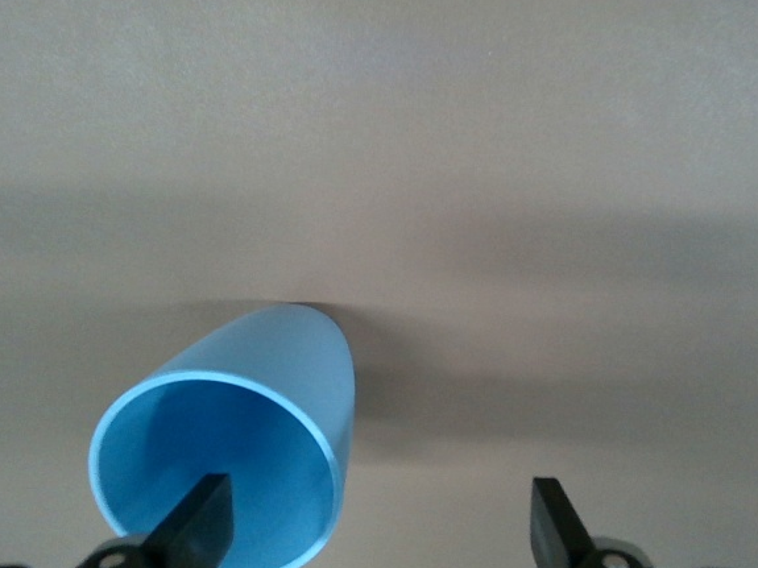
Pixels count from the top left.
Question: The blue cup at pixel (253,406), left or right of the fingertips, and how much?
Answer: Left: 0.07 metres.

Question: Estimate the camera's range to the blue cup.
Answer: 0.25 metres.

